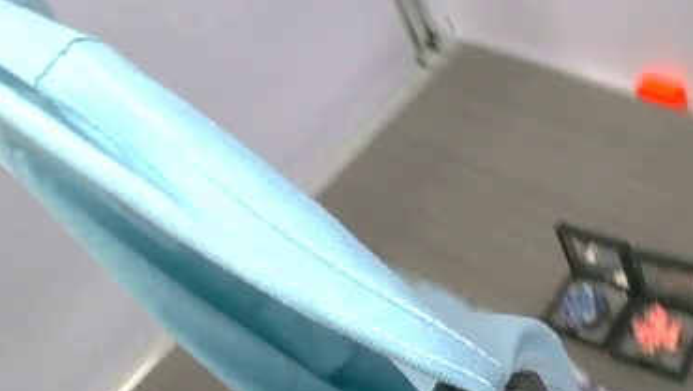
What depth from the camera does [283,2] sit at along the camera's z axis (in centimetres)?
96.9

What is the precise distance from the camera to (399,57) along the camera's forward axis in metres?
1.114

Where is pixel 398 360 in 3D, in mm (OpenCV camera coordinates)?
(8, 27, 131)

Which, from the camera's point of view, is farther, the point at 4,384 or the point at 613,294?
the point at 4,384

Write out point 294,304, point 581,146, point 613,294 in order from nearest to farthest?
point 294,304
point 613,294
point 581,146

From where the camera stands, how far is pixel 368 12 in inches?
41.46

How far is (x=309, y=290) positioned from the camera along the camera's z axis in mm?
146

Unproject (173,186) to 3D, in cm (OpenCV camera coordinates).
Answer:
(-3.2, -0.1, 16.7)

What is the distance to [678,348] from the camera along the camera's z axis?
25.56 inches

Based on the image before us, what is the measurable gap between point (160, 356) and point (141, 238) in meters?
0.768

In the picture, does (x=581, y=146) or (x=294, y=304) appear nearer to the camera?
(x=294, y=304)

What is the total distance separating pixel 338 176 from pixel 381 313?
84.7cm

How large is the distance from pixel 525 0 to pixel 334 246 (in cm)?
84.1

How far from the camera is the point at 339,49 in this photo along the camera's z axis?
1041mm

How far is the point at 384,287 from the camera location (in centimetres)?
14.3

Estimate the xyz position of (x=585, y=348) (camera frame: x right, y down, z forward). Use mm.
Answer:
(213, 137, 695)

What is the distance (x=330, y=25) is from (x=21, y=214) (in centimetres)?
40.5

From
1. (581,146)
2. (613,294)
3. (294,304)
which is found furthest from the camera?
(581,146)

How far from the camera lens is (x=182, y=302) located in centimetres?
17.4

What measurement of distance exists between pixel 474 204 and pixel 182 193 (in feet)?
2.368

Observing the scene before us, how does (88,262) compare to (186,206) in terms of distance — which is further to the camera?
(88,262)

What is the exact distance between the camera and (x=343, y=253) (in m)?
0.152

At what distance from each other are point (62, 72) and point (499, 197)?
0.714 m
